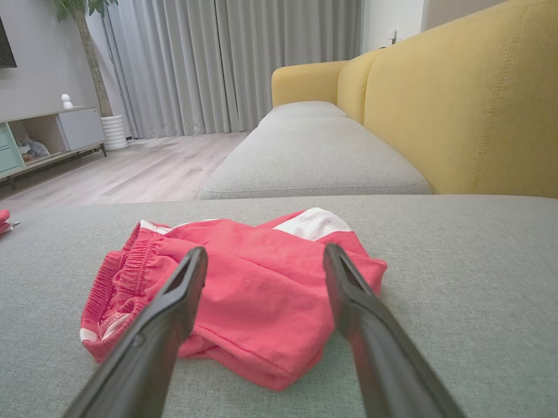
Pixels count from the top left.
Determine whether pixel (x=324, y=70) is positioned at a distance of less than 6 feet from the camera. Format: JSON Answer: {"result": false}
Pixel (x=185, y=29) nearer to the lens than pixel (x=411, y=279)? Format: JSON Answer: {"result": false}
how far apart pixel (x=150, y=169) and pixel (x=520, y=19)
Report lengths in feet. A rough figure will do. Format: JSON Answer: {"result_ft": 8}
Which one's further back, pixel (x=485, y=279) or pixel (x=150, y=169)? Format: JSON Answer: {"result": "pixel (x=150, y=169)"}
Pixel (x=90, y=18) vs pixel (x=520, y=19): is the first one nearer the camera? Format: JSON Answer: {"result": false}
